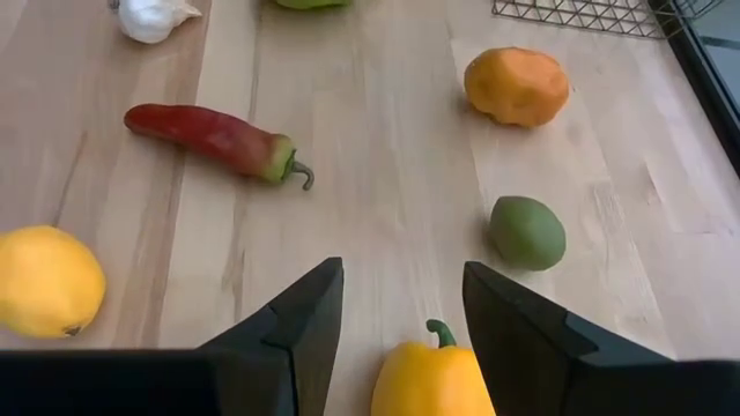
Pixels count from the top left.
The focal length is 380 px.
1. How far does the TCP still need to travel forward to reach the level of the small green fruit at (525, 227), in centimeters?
15.0
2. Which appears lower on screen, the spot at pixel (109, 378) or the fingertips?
the spot at pixel (109, 378)
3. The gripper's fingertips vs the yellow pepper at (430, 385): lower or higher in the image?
higher
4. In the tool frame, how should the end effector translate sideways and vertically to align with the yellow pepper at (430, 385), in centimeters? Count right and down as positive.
(1.7, 8.9)
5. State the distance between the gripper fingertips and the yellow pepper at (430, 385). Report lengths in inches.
4.0
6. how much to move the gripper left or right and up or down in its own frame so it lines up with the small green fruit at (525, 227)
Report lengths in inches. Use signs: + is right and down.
(3.8, 1.9)
